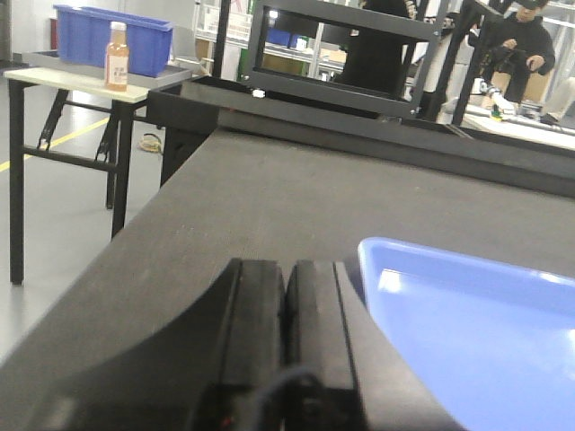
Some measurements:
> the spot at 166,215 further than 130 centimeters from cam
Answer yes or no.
no
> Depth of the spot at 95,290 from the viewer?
37.0 centimeters
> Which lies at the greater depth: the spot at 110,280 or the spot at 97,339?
the spot at 110,280
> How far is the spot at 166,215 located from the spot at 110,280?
15.9 centimeters
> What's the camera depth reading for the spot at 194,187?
65.4 centimeters
